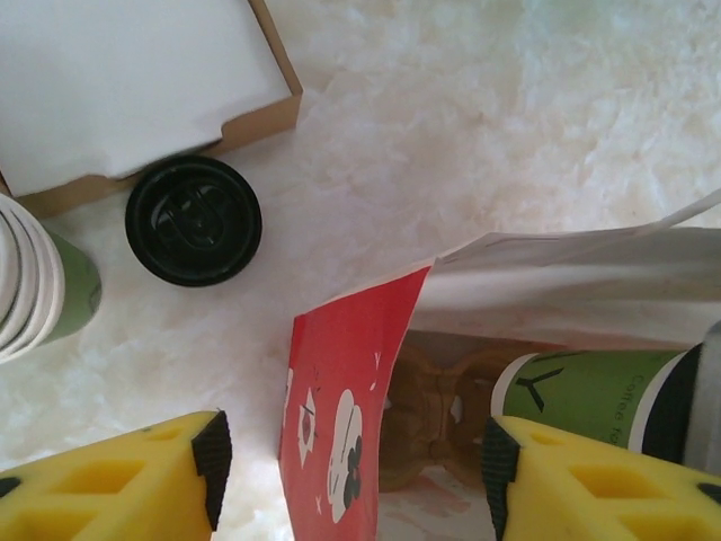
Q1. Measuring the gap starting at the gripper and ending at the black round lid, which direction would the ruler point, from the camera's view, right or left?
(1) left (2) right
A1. 1

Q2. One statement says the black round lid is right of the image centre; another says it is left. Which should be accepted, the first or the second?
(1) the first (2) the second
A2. 2

